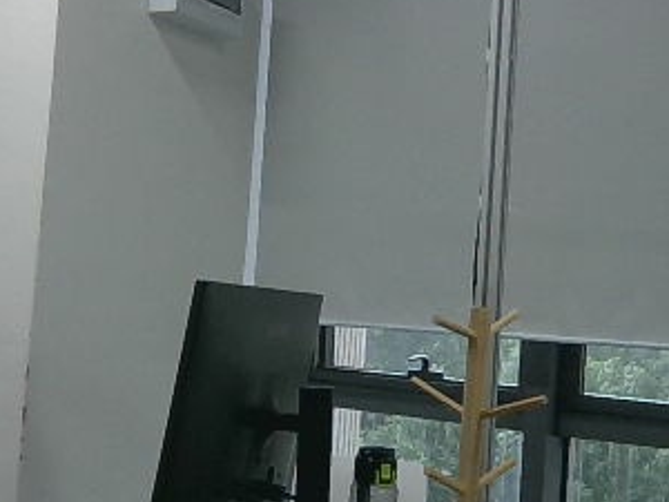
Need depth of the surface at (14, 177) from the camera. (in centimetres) 242.6 cm
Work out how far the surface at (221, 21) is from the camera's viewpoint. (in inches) 113.7 in
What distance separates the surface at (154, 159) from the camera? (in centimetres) 272.2 cm
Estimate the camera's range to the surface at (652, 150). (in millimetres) 2536 mm
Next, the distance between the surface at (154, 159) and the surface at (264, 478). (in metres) 1.564 m
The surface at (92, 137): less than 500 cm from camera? yes
